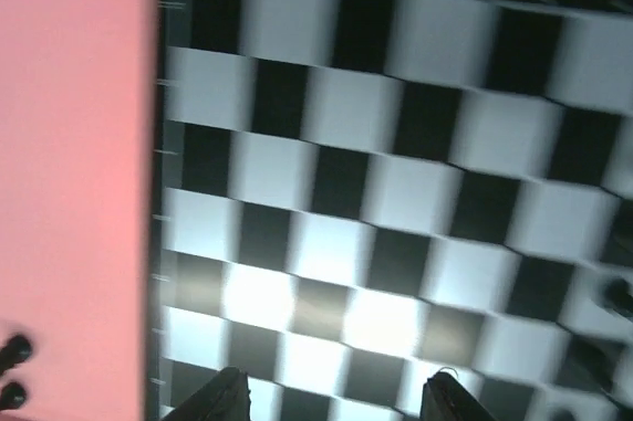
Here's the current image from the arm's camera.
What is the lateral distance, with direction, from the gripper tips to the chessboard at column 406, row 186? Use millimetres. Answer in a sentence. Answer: I need to move sideways to line up with the chessboard at column 406, row 186, and the move is 28 millimetres to the right.
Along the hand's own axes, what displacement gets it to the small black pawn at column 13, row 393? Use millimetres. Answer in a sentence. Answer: It's 206 millimetres to the left, 132 millimetres down and 127 millimetres forward.
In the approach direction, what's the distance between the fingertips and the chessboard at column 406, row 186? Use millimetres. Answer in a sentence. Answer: Counting only the direction the gripper points, the chessboard at column 406, row 186 is ahead of the jaw tips by 110 millimetres.
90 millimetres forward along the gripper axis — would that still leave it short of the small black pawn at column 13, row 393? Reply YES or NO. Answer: YES
